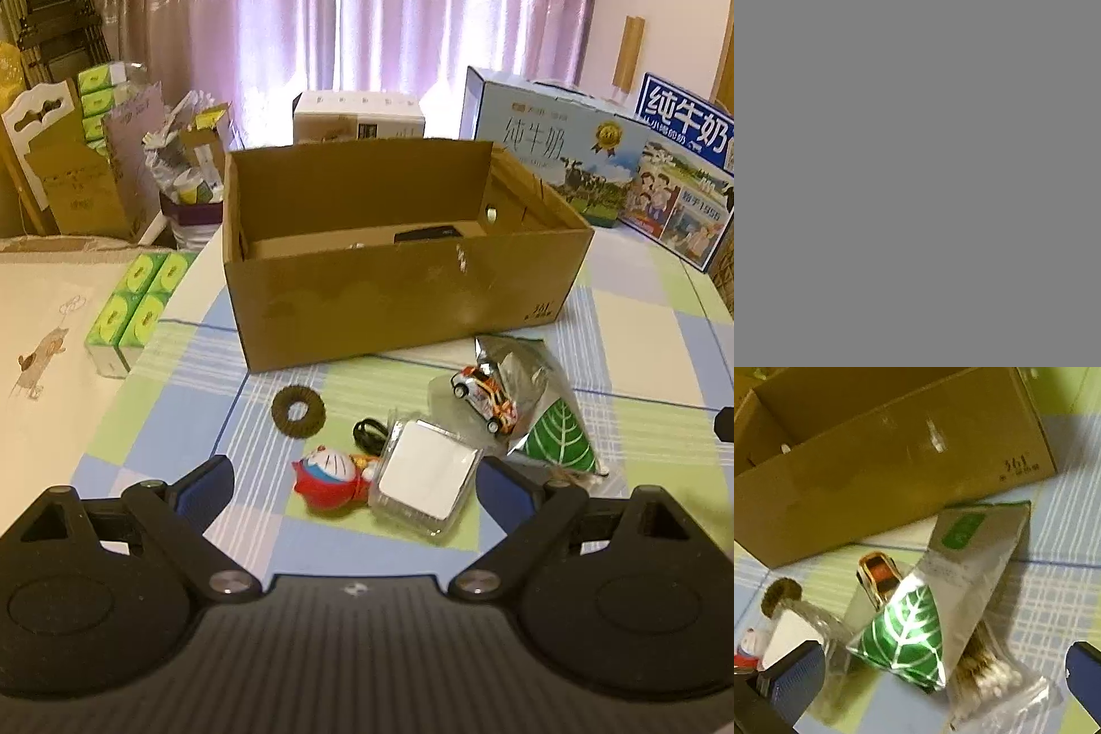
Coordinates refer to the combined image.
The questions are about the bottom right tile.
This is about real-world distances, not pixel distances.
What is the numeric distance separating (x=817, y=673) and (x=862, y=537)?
1.050 feet

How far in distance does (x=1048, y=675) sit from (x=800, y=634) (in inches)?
7.16

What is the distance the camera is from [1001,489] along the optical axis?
380mm

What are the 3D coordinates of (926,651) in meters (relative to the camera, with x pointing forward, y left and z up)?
(0.263, -0.005, -0.061)

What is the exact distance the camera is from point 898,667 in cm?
26.6

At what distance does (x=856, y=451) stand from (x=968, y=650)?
0.178 metres

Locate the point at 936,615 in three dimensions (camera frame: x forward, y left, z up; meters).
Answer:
(0.274, -0.012, -0.040)

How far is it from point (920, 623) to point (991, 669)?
54 millimetres

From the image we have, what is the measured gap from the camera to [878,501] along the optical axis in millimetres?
392

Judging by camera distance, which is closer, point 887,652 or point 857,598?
point 887,652

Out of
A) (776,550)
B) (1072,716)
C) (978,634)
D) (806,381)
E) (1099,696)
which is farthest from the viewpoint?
(806,381)

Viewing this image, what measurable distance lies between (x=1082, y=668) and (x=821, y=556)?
375mm

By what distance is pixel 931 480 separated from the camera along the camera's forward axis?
0.374 m

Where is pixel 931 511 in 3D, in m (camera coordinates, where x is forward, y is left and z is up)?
(0.404, -0.013, 0.035)

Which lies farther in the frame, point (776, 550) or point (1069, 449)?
point (776, 550)

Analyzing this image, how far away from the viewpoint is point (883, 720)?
0.306 m

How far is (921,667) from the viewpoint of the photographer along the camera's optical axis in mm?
260

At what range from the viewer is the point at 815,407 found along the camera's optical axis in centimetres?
54.8

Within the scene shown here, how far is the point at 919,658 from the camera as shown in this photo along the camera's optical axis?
10.32 inches

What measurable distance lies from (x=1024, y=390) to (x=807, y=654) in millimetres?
259

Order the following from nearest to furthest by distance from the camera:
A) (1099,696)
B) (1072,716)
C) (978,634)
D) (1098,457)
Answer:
(1099,696) → (1072,716) → (978,634) → (1098,457)

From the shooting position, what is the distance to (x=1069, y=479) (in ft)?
1.172

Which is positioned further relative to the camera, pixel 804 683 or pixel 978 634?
pixel 978 634
